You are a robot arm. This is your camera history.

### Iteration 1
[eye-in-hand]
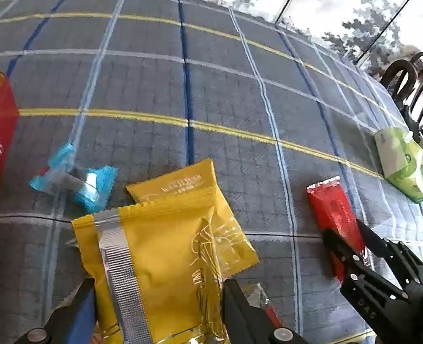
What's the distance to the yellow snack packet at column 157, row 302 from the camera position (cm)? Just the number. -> 9.3
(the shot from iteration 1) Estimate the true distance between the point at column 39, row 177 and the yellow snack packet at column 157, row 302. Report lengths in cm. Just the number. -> 12.7

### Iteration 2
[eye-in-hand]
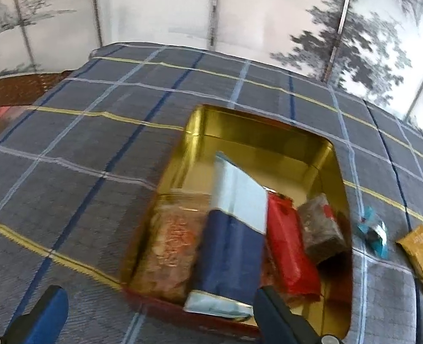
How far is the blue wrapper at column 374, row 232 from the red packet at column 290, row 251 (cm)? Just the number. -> 13.2
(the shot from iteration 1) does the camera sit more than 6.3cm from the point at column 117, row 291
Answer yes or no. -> yes

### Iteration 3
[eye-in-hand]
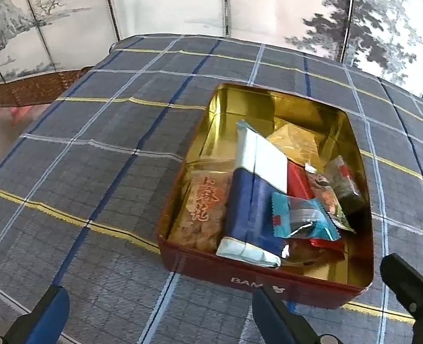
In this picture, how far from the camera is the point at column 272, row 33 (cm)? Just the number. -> 96.7
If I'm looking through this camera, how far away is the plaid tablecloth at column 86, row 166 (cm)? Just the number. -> 29.0
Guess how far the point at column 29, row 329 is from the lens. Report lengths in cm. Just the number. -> 5.6
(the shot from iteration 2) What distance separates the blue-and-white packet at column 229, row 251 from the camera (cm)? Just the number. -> 17.0
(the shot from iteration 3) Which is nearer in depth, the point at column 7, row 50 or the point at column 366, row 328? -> point at column 366, row 328
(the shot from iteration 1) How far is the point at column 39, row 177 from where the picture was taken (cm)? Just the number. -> 15.4
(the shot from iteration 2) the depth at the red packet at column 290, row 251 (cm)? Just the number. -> 19.9
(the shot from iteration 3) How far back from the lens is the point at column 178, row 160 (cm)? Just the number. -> 29.5
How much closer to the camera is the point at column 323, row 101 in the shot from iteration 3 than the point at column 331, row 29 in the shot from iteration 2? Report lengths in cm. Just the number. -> 41.3
